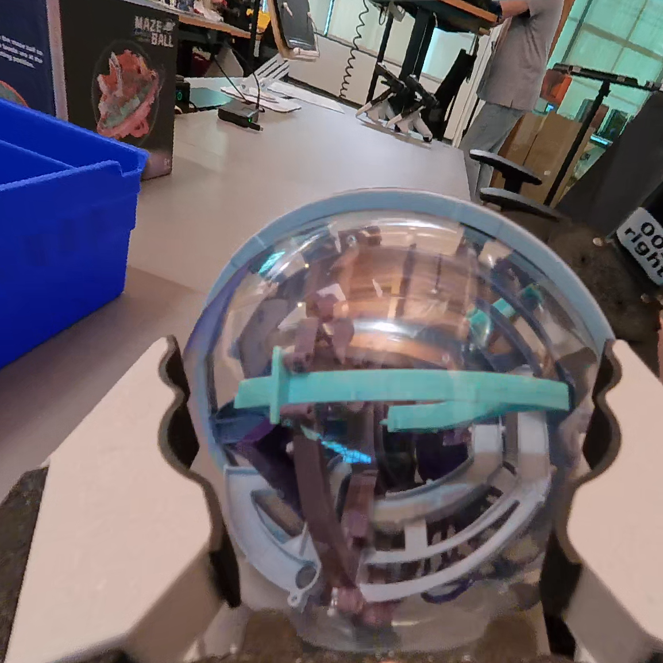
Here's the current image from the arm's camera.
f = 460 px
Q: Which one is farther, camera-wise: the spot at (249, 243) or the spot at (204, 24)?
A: Checking the spot at (249, 243) against the spot at (204, 24), the farther from the camera turns out to be the spot at (204, 24).
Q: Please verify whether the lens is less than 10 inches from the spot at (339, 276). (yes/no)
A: yes
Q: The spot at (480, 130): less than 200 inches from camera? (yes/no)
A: yes
